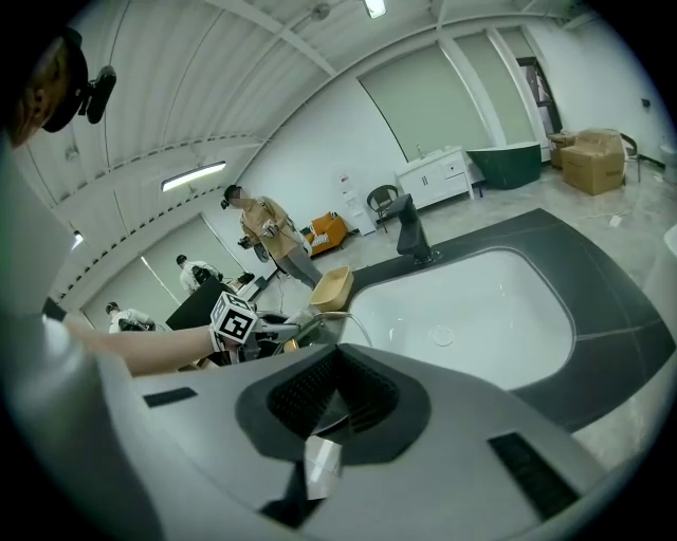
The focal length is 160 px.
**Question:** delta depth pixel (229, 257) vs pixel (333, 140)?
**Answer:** Pixel (229, 257) is 136 centimeters farther back.

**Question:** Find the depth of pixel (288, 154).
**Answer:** 278 centimeters from the camera.

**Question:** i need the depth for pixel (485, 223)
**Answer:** The depth is 139 centimeters.

